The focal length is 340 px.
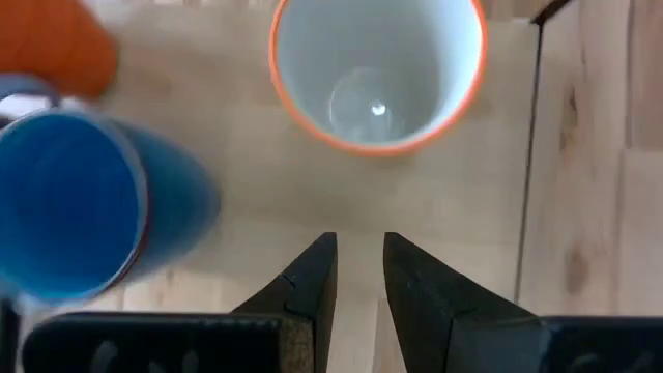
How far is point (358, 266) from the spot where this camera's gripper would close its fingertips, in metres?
0.130

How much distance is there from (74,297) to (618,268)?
0.355 metres

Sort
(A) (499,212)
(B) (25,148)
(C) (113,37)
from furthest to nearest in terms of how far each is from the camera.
(C) (113,37) > (A) (499,212) > (B) (25,148)

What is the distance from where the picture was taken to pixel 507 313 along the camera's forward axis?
59 mm

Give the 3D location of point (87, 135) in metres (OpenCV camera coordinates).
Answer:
(-0.125, -0.028, 0.169)

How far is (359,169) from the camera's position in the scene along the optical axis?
23.6cm

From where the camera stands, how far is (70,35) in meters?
0.189

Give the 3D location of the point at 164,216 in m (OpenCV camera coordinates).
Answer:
(-0.080, 0.013, 0.157)

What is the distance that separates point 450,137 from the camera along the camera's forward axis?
23.1cm

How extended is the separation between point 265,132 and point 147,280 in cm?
17.5

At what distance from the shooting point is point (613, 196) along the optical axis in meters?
0.261

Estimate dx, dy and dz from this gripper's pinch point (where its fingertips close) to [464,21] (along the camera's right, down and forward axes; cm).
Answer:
(4.1, -8.4, 2.0)

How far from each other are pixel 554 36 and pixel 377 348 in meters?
0.292

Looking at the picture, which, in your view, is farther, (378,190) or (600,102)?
(600,102)

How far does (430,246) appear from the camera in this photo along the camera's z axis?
9.05 inches

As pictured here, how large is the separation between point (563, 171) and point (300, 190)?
8.21 inches

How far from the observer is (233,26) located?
249 mm

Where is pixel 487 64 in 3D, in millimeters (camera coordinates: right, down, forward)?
(106, -86, 230)

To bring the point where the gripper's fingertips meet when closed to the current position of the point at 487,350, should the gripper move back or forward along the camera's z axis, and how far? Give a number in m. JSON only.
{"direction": "back", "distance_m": 0.061}

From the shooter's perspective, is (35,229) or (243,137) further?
(243,137)

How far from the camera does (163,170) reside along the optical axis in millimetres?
161

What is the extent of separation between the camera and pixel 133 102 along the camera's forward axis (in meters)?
0.254

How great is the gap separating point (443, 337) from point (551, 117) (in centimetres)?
27.0

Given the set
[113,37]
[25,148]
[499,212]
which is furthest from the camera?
[113,37]

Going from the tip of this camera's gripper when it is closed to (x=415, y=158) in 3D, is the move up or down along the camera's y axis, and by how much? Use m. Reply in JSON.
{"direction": "up", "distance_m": 0.041}

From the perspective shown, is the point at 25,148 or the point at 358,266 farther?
the point at 358,266

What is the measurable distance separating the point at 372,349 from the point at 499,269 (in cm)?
12.2
